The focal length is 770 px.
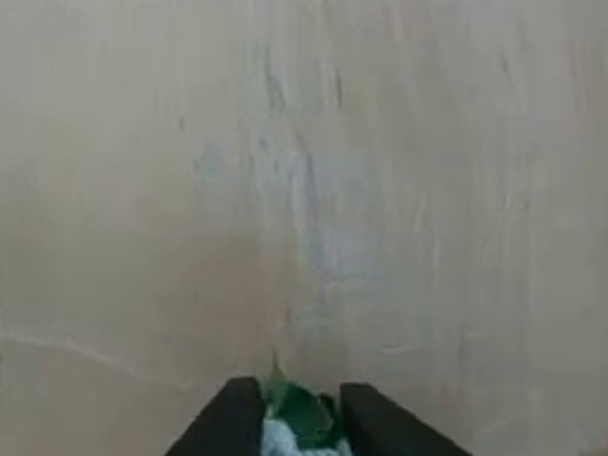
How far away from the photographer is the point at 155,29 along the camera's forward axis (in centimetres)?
10.9

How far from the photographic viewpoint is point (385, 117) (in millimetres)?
113

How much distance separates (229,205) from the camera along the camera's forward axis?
109 mm

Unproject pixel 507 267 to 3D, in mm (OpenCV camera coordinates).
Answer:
(29, 6, 114)

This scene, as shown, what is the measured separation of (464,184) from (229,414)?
0.05 metres

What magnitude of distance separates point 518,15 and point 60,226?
73 millimetres

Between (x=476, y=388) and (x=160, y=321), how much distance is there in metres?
0.05

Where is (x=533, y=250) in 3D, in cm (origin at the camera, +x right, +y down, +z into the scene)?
(3.3, 0.3, 11.5)

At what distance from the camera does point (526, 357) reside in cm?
11.4

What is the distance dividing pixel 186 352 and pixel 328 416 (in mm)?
22

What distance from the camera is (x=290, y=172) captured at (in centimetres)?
11.0

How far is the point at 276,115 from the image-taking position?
0.363 feet

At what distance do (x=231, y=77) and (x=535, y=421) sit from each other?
0.217 ft

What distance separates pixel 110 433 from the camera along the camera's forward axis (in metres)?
0.10

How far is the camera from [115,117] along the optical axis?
0.352 feet

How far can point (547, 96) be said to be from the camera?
117 mm

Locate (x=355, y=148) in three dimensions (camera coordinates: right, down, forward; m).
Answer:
(0.007, -0.011, 0.112)

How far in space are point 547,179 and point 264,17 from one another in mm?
47
